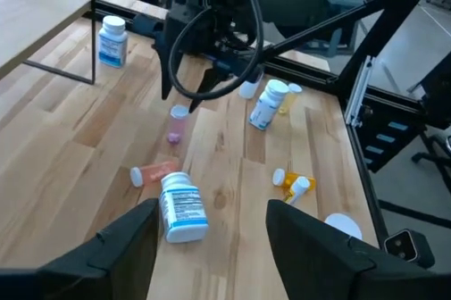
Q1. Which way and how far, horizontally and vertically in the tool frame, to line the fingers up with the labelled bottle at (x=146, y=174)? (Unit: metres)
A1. Go 0.075 metres left and 0.098 metres down.

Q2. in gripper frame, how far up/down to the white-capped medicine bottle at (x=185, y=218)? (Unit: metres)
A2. Shift 0.122 metres down.

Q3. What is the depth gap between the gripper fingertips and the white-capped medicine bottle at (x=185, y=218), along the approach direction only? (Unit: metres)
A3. 0.202 metres or so.

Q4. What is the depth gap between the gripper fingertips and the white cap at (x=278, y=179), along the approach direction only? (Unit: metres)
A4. 0.323 metres or so.

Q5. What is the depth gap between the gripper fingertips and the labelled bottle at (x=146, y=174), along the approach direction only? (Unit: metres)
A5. 0.278 metres or so.

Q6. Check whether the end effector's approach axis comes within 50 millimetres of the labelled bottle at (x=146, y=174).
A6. no

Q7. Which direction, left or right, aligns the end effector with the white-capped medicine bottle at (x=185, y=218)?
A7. Left!

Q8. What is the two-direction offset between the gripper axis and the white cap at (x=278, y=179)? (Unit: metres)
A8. Move the gripper 0.124 metres right and 0.124 metres down.

